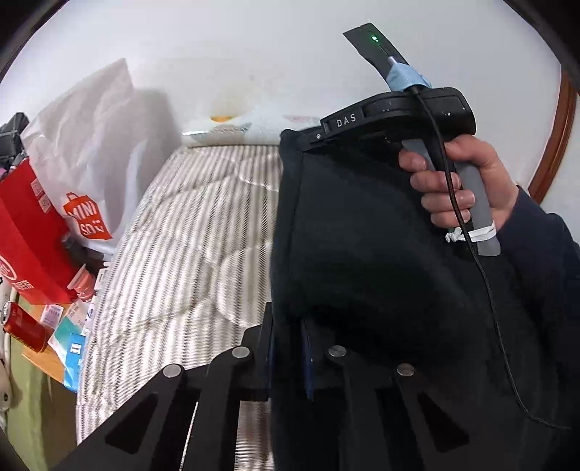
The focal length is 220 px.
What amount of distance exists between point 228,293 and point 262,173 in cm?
15.1

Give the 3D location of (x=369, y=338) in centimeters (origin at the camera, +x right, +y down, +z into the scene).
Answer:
(5.0, 5.4, 12.3)

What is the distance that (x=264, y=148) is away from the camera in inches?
11.02

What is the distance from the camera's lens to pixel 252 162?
254 mm

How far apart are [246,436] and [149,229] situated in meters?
0.179

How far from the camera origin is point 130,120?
212 millimetres

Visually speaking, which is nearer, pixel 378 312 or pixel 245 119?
pixel 378 312

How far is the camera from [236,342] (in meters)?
0.124

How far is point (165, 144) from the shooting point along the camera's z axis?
284 mm

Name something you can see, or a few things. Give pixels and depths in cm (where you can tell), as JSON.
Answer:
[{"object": "white Miniso bag", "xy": [90, 173]}, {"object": "red box", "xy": [32, 231]}, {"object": "striped mattress", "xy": [188, 235], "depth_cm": 17.4}, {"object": "red can", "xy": [25, 326]}, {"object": "dark navy garment", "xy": [363, 254]}]

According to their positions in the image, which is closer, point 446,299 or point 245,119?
point 446,299

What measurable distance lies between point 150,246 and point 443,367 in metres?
0.240

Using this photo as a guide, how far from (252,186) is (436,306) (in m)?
0.199

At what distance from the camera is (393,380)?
6.1 centimetres

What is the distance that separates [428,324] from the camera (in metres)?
0.123

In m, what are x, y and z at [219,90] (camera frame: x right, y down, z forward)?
(-0.099, -0.236, 0.256)

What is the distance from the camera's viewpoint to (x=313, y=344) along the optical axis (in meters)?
0.085

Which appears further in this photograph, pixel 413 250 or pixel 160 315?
pixel 413 250
